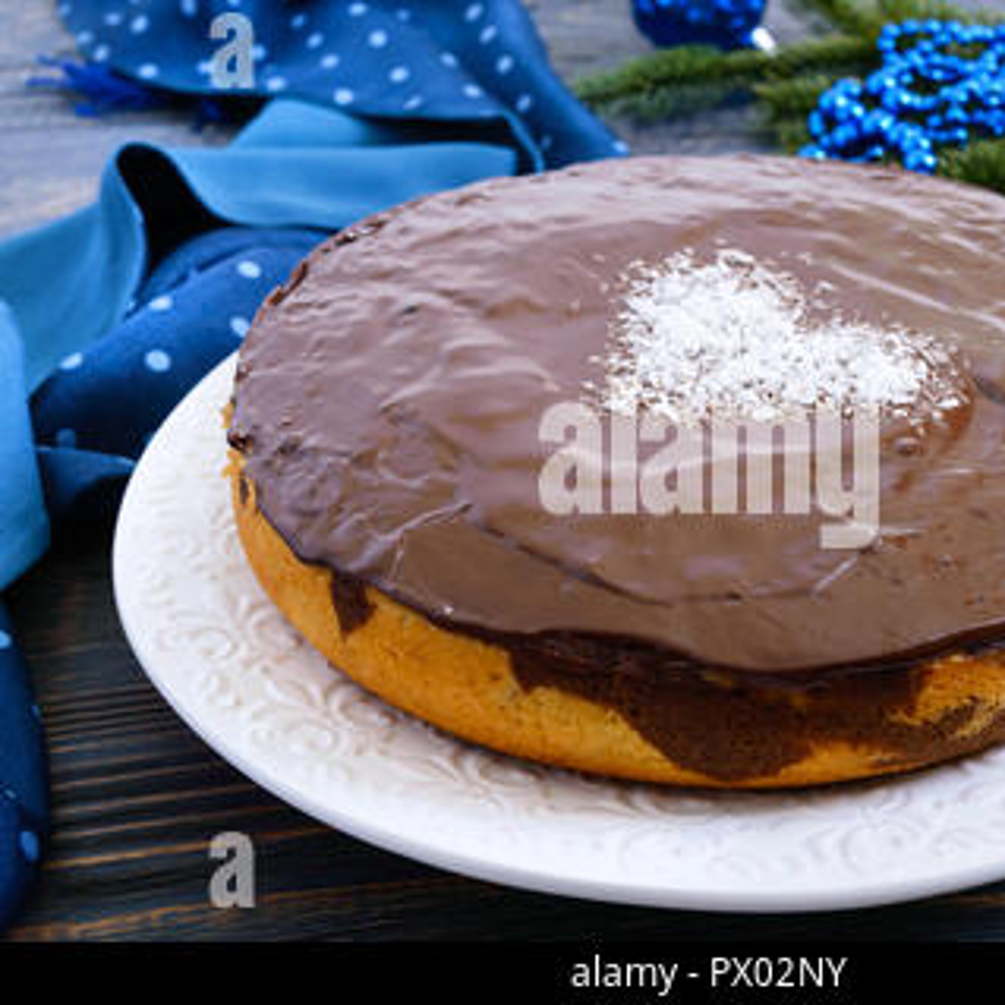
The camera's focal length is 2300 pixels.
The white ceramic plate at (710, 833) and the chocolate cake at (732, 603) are 4.8 cm apart.
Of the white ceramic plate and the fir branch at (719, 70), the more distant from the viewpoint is the fir branch.
